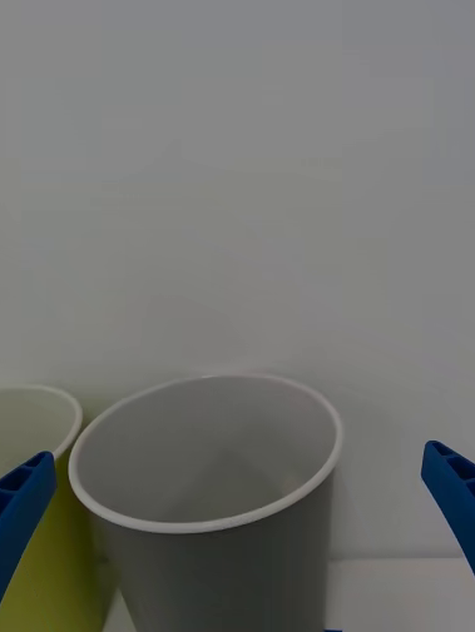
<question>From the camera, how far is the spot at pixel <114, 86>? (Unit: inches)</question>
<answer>16in</answer>
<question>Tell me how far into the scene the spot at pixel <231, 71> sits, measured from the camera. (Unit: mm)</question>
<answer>382mm</answer>
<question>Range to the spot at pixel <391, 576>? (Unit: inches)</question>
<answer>20in</answer>
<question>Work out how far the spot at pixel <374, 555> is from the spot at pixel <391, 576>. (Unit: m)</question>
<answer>0.04m</answer>
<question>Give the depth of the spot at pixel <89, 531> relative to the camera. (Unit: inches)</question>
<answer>18in</answer>
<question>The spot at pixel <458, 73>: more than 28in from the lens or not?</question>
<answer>No</answer>
